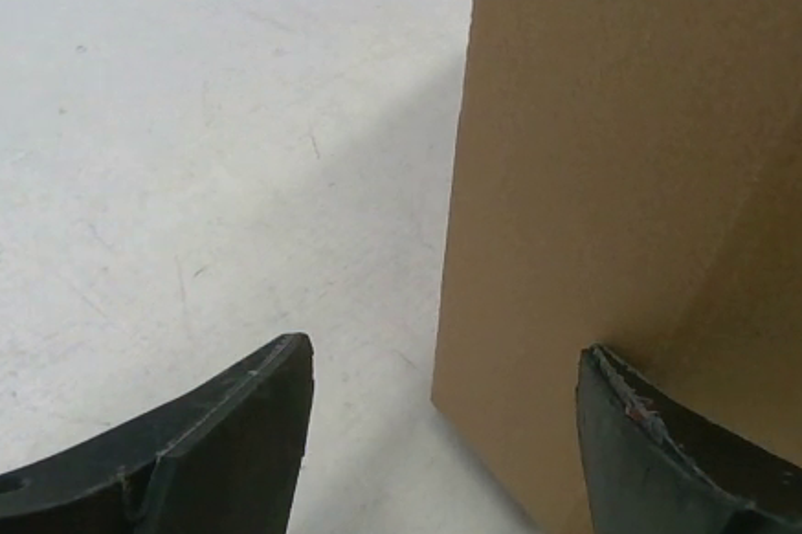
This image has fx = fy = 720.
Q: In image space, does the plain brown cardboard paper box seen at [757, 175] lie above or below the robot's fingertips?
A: above
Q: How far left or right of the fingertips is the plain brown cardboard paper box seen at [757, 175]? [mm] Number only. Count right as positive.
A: 48
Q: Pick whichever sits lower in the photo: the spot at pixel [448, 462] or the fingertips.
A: the spot at pixel [448, 462]
